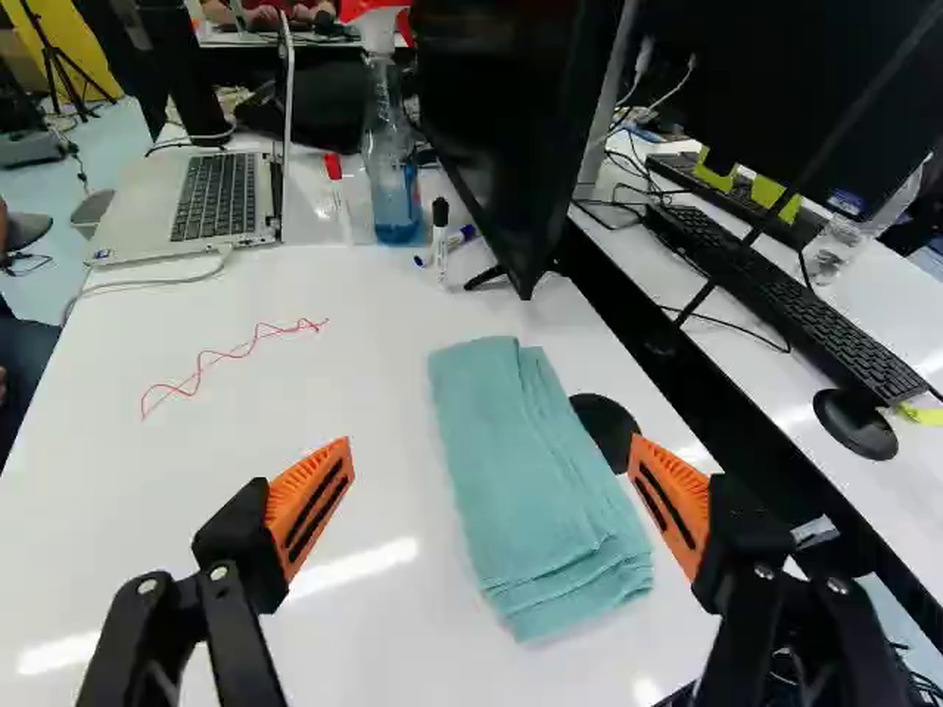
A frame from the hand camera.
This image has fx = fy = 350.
Input: How far away from the viewer does the monitor seen at (509, 111) sit?
Output: ~347 millimetres.
Input: Which of these two is further from the camera: the dark round disc seen at (603, 423), the laptop seen at (215, 198)?
Output: The laptop.
Input: Does a 200 millimetres opening suffice to grasp the green towel seen at (534, 486) across its width?
Output: Yes.
Input: Roughly how long would you say the green towel seen at (534, 486) is?
Output: ~250 millimetres.
